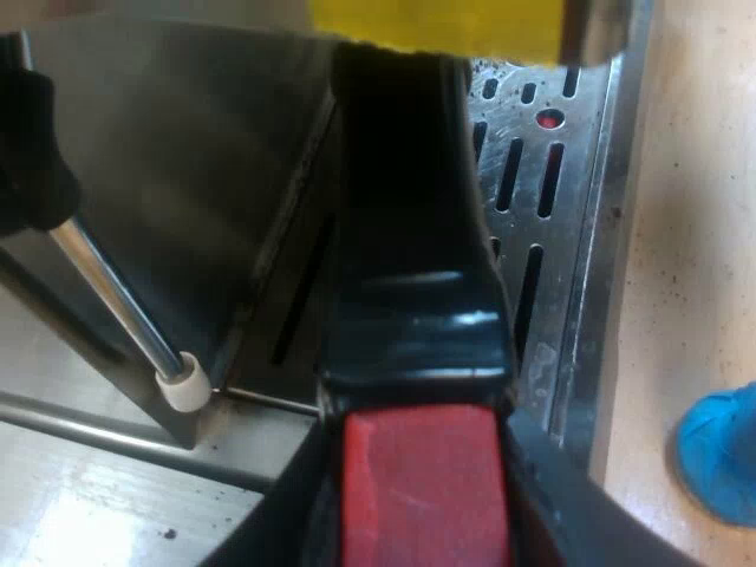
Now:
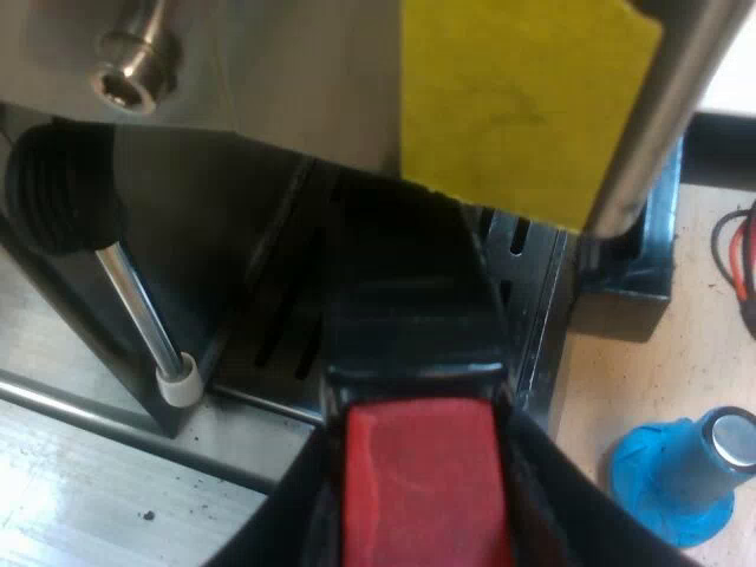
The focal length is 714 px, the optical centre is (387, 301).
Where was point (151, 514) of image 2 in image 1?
[173, 532]
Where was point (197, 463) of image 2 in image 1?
[218, 474]
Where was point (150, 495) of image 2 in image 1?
[170, 511]
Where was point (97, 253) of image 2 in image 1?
[52, 234]
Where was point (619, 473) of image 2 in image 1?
[688, 449]
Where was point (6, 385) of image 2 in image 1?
[17, 409]
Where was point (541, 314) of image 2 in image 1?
[579, 279]
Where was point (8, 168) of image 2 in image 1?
out of view
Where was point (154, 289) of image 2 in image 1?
[140, 283]
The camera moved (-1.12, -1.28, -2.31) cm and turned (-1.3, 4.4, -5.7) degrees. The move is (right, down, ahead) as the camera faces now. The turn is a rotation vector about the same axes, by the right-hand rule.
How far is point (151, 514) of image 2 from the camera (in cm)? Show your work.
Match in image 1: (173, 532)
Lens distortion: small
With the camera's turn undone = (173, 532) rotated by (1.3, -4.4, 5.7) degrees = (92, 495)
Disparity in x = 92 − 151 = -59 px
Pixels from centre = 92 − 387 = -295 px
Depth = (focal length × move right − pixels from centre × move ahead) / disparity = (714 × (-1.12) − (-295) × (-2.31)) / (-59) = (-799.68 − 681.45) / (-59) = -1481.13 / (-59) = 25.1 cm
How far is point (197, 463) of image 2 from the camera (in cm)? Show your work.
Match in image 1: (218, 474)
Lens distortion: small
With the camera's turn undone = (218, 474) rotated by (1.3, -4.4, 5.7) degrees = (144, 440)
Disparity in x = 144 − 197 = -53 px
Pixels from centre = 144 − 387 = -243 px
Depth = (focal length × move right − pixels from centre × move ahead) / disparity = (714 × (-1.12) − (-243) × (-2.31)) / (-53) = (-799.68 − 561.33) / (-53) = -1361.01 / (-53) = 25.7 cm
